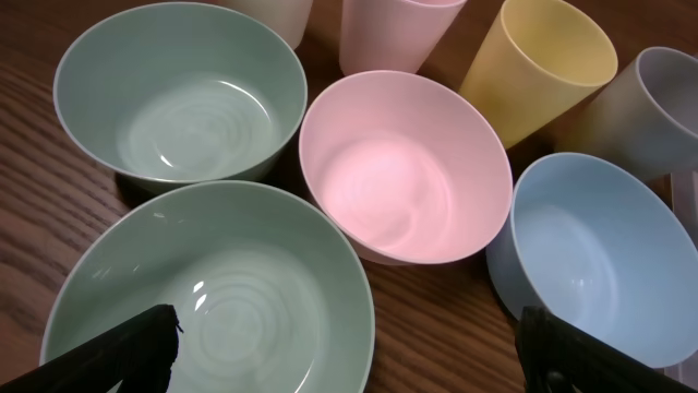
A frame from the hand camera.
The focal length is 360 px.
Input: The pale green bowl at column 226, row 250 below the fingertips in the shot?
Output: no
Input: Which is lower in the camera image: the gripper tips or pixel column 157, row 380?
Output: pixel column 157, row 380
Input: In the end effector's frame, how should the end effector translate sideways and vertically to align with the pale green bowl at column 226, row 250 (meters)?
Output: left: 0.066 m, down: 0.037 m
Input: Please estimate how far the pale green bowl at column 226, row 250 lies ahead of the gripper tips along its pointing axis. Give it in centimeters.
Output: 8.8 cm
